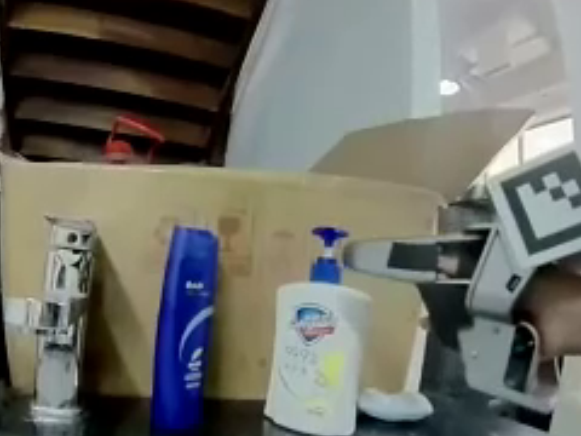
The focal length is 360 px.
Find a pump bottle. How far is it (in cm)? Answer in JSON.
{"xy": [320, 354], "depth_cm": 33.3}
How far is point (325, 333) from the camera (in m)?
0.333
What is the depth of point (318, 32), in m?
1.301
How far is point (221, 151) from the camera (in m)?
2.488
